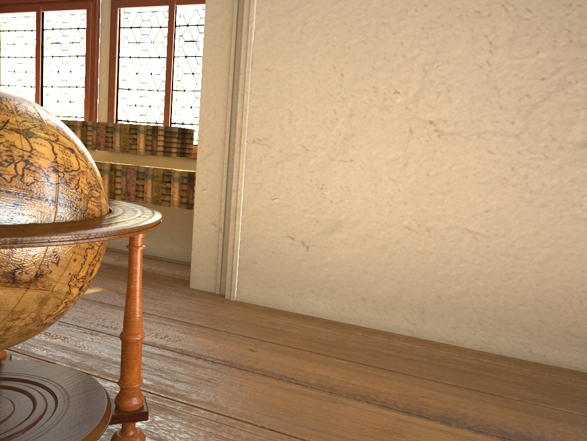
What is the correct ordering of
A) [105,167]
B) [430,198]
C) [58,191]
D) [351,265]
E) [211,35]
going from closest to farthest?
[58,191]
[430,198]
[351,265]
[211,35]
[105,167]

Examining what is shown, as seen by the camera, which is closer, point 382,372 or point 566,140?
point 382,372

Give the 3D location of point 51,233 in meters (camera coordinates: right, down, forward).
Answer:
(-0.62, 0.01, 1.31)

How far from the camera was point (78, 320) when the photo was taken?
352cm

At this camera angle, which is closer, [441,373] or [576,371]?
[441,373]

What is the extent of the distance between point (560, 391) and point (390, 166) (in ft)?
5.92

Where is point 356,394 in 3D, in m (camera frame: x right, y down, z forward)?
(0.34, 0.88, 2.74)

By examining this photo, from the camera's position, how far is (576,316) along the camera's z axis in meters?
3.33

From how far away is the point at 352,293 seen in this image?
3.92 m

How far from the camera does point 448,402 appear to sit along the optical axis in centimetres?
274

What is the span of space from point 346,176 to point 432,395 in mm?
1723

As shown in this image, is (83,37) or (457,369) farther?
(83,37)

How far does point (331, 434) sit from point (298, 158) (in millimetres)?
2239

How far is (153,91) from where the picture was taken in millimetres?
5624

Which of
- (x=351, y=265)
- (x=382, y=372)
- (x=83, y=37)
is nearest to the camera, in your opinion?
(x=382, y=372)

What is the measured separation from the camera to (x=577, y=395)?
2968 mm

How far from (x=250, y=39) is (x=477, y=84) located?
1.77 meters

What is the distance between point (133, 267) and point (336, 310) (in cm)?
232

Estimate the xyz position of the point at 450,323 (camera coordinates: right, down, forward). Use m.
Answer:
(1.13, 0.67, 3.65)

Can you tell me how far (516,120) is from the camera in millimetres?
3362

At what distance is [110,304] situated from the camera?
3.94m

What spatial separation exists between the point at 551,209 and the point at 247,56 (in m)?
2.51

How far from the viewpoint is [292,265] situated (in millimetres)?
4093
